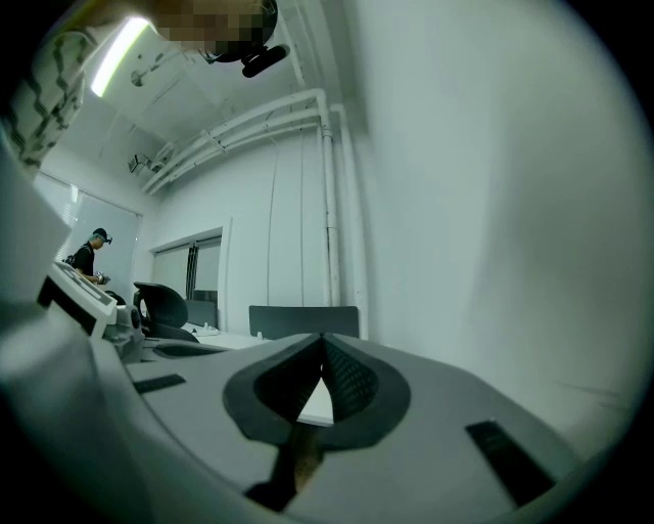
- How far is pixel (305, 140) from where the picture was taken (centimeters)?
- Somewhere near 140.1cm.
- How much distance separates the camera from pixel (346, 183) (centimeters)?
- It's roughly 115.5cm from the lens.
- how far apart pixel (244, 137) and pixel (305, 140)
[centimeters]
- roughly 71.4cm
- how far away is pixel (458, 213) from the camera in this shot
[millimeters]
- 334mm or so.
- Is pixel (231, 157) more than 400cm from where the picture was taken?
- Nope
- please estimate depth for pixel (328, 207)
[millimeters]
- It's roughly 1145mm from the lens.
